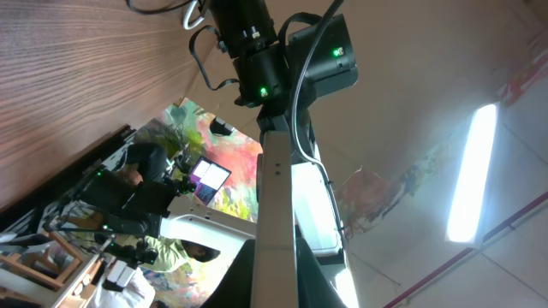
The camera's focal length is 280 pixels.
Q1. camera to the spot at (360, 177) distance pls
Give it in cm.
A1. 281.7 cm

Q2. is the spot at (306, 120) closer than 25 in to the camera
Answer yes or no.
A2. yes

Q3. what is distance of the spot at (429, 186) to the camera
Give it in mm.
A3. 2863 mm

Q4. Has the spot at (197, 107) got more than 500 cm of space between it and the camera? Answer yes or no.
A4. no

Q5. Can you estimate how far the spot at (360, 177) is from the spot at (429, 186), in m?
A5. 0.746 m

